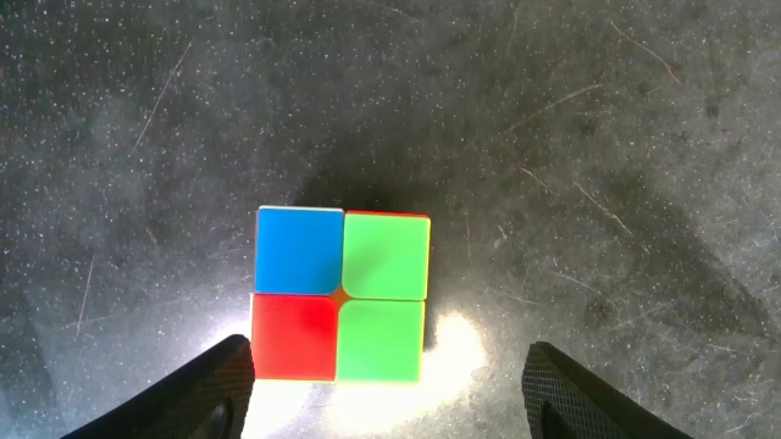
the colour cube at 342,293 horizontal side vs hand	left
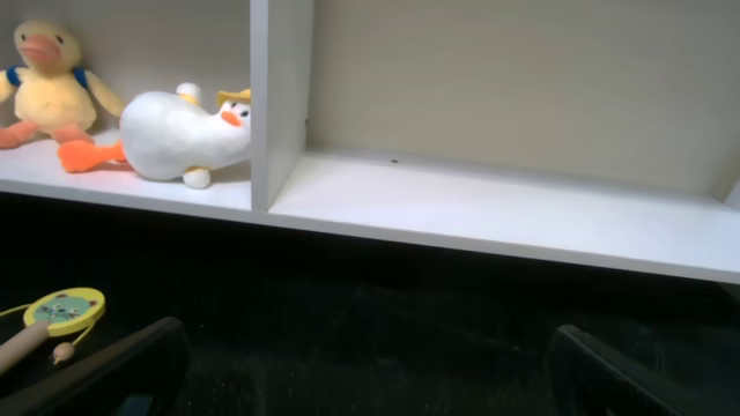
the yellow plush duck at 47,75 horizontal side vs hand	left
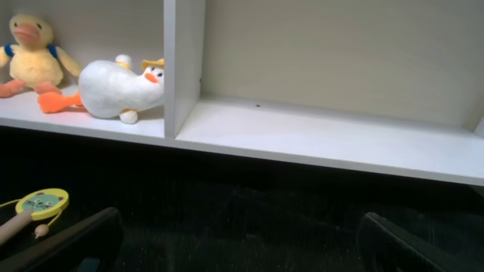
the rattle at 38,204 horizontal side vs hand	left
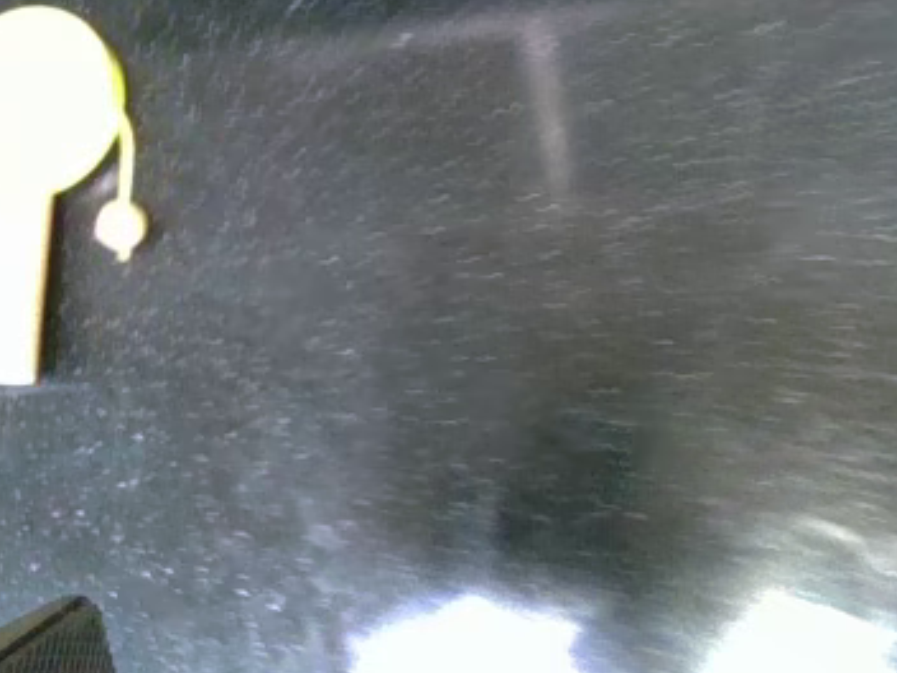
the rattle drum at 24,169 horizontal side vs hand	left
